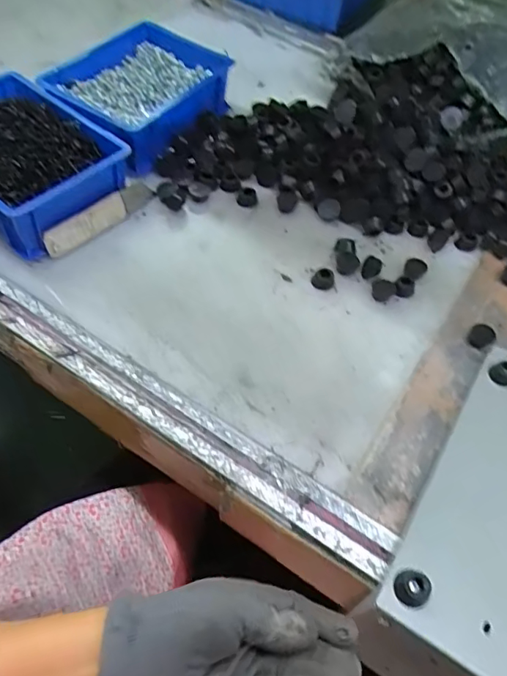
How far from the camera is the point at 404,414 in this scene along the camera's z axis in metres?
0.454

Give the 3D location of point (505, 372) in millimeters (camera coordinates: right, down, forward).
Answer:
(227, 31, 462)

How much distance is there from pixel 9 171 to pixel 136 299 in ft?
0.549

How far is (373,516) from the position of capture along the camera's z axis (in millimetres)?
398

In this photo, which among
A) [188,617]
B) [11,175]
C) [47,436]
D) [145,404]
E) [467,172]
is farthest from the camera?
[47,436]

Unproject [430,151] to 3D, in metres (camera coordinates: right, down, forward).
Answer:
(0.202, -0.212, 0.595)

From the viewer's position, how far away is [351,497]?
1.325 ft

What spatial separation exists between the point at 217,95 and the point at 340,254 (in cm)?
28.8

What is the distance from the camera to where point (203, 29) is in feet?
2.700

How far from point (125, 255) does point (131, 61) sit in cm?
30.5

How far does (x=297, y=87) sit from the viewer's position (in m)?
0.848

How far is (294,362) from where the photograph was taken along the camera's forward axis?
479 mm

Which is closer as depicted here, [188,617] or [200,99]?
[188,617]

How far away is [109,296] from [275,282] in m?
0.166

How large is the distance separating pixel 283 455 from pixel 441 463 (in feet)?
0.430

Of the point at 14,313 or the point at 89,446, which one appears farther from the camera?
the point at 89,446

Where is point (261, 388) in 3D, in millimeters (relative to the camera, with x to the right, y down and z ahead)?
(7, 46, 462)

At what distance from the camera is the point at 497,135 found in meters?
0.612

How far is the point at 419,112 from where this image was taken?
0.645 metres

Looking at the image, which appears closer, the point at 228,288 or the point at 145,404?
the point at 145,404

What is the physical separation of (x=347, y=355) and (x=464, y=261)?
0.198 metres

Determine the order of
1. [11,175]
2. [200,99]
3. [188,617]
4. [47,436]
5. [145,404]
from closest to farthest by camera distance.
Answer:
[188,617], [145,404], [11,175], [200,99], [47,436]

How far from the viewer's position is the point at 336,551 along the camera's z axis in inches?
14.96
